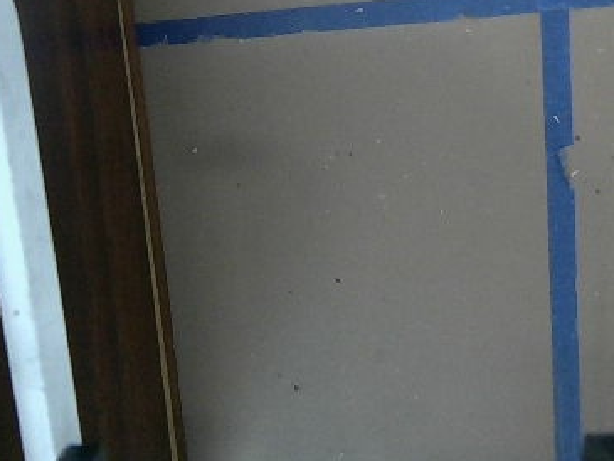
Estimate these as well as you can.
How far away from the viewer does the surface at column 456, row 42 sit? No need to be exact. 29 centimetres
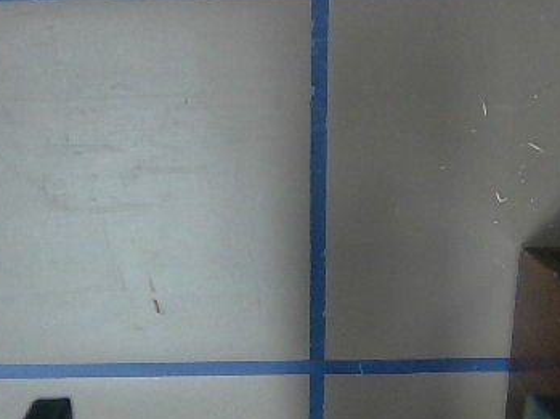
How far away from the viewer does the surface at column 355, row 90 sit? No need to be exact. 44 centimetres
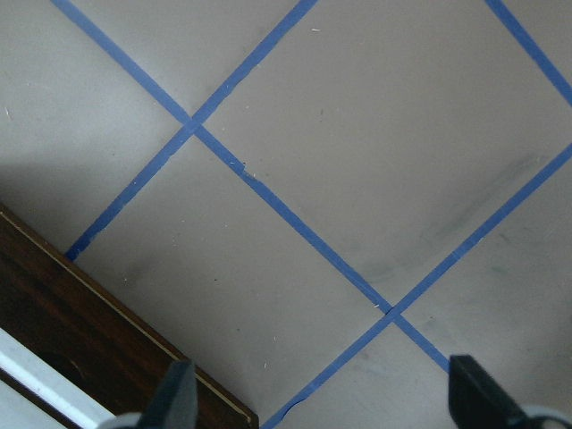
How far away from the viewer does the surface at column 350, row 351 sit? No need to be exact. 39 centimetres
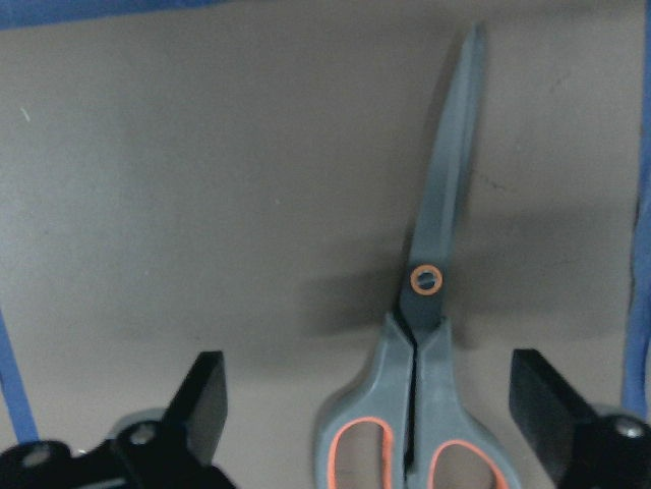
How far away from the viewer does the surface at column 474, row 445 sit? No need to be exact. 18 centimetres
